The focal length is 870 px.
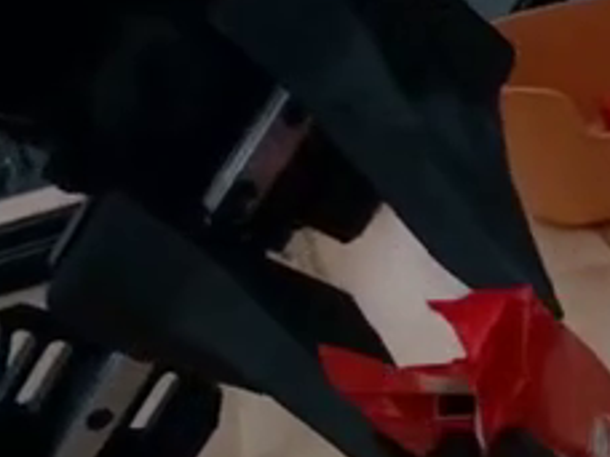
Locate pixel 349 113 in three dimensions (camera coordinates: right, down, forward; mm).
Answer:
(7, -18, 141)

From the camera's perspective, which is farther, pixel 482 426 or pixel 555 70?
pixel 555 70

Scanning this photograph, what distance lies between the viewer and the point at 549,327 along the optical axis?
0.366ft

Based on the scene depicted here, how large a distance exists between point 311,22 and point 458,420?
0.074 metres

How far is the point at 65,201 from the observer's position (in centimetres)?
63.1

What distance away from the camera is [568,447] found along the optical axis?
0.108 metres

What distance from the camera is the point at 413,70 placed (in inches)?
6.05

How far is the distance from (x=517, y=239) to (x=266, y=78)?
0.219 feet

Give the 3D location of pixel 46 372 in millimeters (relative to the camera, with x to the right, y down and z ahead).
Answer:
(-57, 32, 195)

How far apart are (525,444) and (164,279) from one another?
82mm

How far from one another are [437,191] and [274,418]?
24.2 centimetres

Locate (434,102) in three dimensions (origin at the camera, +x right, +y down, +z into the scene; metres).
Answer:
(0.023, -0.021, 0.151)

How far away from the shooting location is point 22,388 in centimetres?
19.4

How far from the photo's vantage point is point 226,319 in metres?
0.149

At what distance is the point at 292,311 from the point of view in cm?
15.1

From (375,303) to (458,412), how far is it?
310 millimetres

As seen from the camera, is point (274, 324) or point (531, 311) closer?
point (531, 311)

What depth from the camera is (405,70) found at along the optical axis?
15.1 centimetres

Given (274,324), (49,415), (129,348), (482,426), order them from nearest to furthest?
(482,426)
(274,324)
(129,348)
(49,415)

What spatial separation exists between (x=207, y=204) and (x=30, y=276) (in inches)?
15.58

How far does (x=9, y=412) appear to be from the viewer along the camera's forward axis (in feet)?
0.633

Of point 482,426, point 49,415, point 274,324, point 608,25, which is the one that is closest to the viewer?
point 482,426

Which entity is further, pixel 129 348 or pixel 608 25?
pixel 608 25
